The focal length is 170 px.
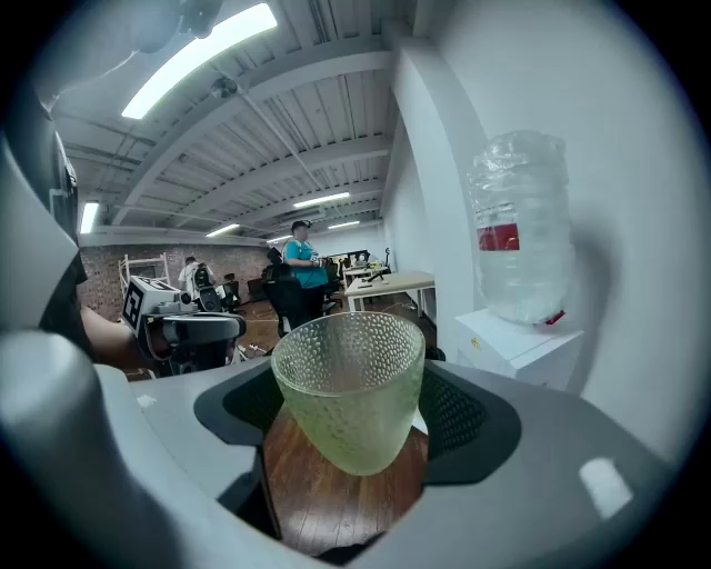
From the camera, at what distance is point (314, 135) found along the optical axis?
83.46 inches

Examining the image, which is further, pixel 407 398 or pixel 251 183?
pixel 251 183

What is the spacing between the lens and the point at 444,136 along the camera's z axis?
0.65m

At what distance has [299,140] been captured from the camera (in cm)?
216.9

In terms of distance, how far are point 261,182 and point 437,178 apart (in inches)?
123.18

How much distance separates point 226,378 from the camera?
0.176ft

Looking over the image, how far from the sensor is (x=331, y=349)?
103mm

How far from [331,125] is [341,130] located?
218 millimetres

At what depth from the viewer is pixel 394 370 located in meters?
0.10

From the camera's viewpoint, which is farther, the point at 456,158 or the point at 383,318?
the point at 456,158

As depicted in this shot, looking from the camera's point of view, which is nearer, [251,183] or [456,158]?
[456,158]

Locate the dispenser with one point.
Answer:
(522,332)

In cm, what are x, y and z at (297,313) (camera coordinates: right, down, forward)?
(-55.8, 33.1, 155.6)

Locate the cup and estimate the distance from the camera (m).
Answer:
(349,382), 0.105 m

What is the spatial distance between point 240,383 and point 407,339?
0.280 feet

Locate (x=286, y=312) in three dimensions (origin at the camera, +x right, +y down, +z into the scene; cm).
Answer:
(-67.9, 32.7, 157.1)

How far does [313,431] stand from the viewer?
61 mm

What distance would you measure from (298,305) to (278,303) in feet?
0.73

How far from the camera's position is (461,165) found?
0.64 metres
